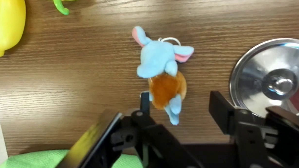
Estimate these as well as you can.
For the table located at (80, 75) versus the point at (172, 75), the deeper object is the table located at (80, 75).
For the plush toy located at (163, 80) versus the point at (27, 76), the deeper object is the point at (27, 76).
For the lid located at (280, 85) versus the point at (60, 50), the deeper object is the point at (60, 50).
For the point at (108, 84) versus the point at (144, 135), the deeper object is the point at (108, 84).
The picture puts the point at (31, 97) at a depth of 27 centimetres.
